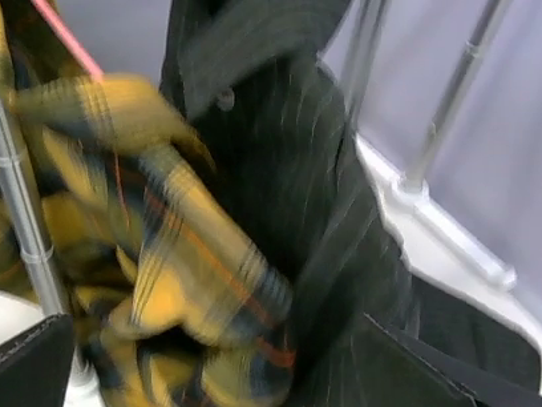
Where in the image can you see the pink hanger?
(53,17)

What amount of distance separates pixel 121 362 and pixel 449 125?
48.4cm

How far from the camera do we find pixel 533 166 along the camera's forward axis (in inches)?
25.37

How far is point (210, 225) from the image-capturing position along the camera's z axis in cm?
23.2

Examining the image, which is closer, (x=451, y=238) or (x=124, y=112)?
(x=124, y=112)

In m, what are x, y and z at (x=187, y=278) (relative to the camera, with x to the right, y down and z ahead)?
(-0.041, 0.037, 0.250)

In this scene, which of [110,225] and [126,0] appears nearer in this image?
[110,225]

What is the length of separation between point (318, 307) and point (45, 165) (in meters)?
0.210

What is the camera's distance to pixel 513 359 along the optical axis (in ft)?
2.009

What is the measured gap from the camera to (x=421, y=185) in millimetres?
769

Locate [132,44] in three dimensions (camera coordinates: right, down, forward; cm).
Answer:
(-15.9, -18.0, 59.7)

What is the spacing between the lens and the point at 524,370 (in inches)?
23.93

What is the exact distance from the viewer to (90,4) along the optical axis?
0.539 m

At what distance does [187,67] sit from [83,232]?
0.650 ft

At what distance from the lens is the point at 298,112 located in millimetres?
257

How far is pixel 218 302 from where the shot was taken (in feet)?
0.792

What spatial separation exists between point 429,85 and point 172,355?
1.726 ft

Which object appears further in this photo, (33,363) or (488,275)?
(488,275)
